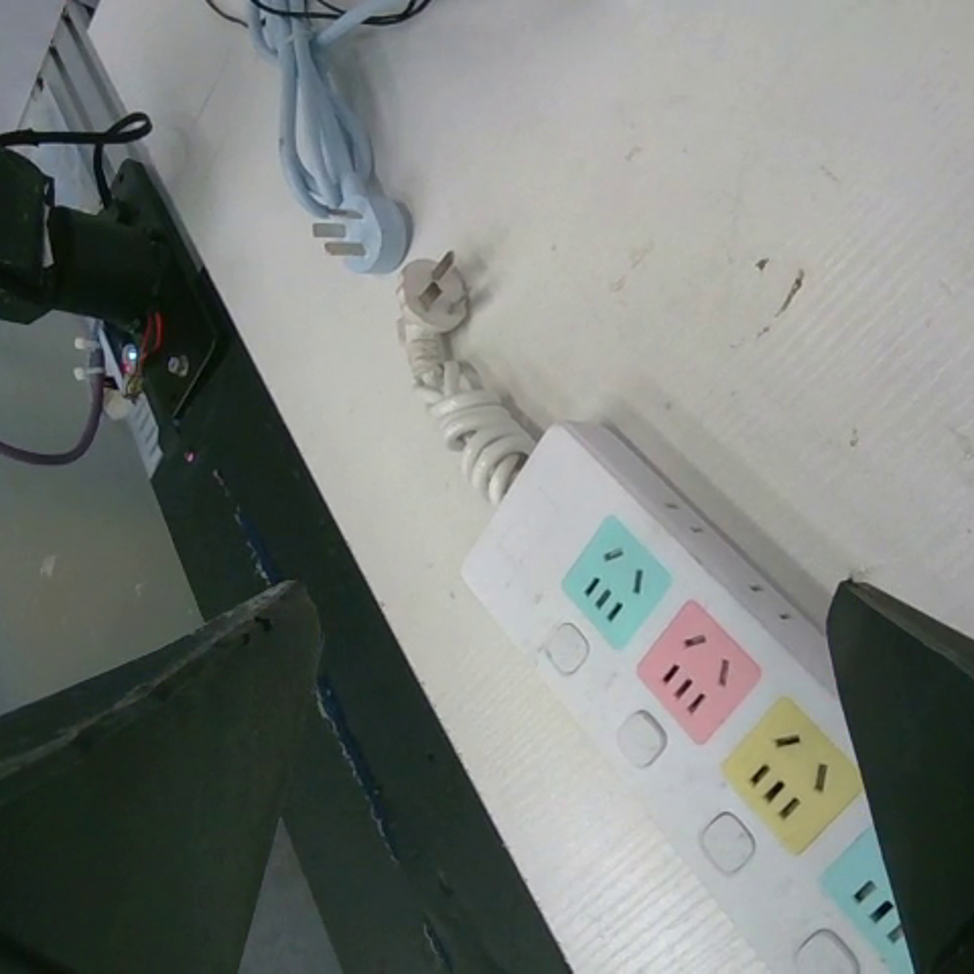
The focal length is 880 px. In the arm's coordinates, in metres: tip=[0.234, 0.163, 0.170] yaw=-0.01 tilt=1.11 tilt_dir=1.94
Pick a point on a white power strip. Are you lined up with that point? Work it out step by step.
White power strip: pixel (680, 658)
Spot straight below the gripper: (880, 592)
Error right in the picture ≈ -0.056 m
Error up in the picture ≈ -0.021 m
Picture right, in the arm's axes = (cos(yaw), sin(yaw)) = (cos(-0.01), sin(-0.01)) = (1.000, -0.010)
Picture up, in the arm's axes = (-sin(yaw), cos(yaw)) = (0.010, 1.000)
Move = error right × picture right + error up × picture up = -0.056 × (1.000, -0.010) + (-0.021) × (0.010, 1.000) = (-0.056, -0.020) m
Goal = tip + move = (0.234, 0.163) + (-0.056, -0.020) = (0.178, 0.143) m
Length of the move = √((-0.056)² + (-0.020)²) = 0.059 m
Lined up (within 0.02 m)? 0.059 ≥ 0.02, so no
